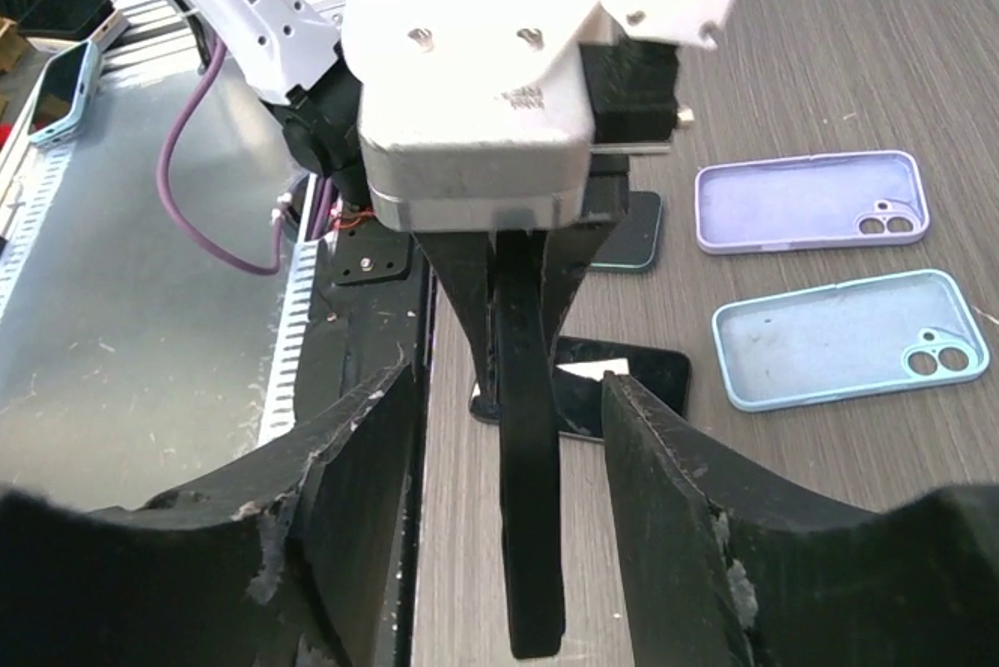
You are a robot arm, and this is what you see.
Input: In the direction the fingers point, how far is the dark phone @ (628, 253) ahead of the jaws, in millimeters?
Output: 258 millimeters ahead.
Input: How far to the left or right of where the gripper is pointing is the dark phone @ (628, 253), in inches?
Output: I'd say 3.3 inches right.
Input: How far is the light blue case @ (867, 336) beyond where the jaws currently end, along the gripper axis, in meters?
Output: About 0.167 meters, forward only.
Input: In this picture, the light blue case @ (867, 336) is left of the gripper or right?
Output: The light blue case @ (867, 336)? right.
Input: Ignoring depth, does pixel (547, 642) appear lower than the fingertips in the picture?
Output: Yes.
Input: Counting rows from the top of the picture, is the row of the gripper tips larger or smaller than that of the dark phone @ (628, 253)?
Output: The row number is larger for the gripper tips.
